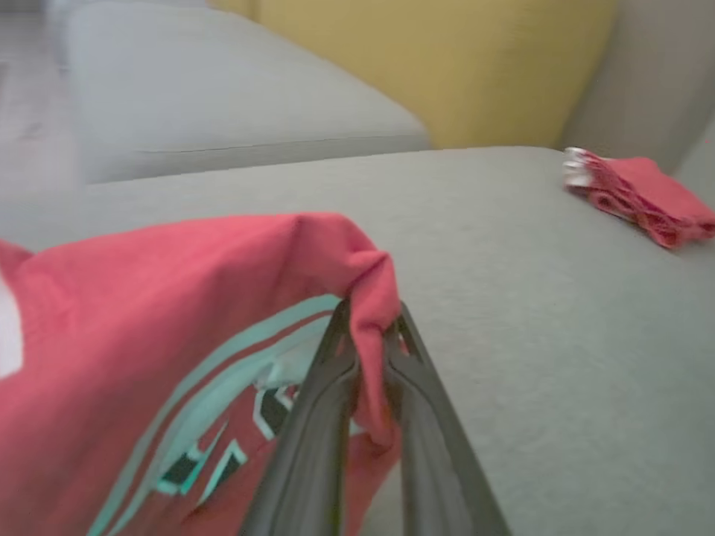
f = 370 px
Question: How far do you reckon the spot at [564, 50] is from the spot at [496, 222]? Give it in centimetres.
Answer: 53 cm

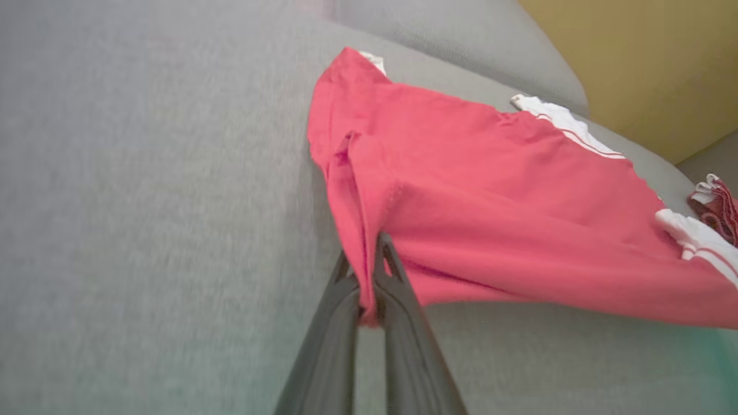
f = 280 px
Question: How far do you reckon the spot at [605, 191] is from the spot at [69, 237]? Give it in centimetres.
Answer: 40 cm

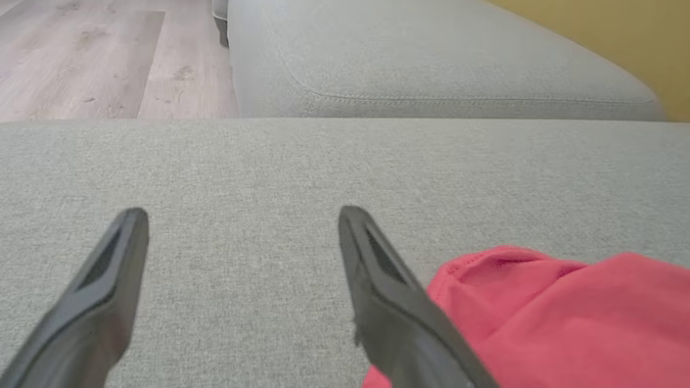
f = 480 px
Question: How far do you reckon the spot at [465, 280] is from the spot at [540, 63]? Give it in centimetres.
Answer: 59 cm

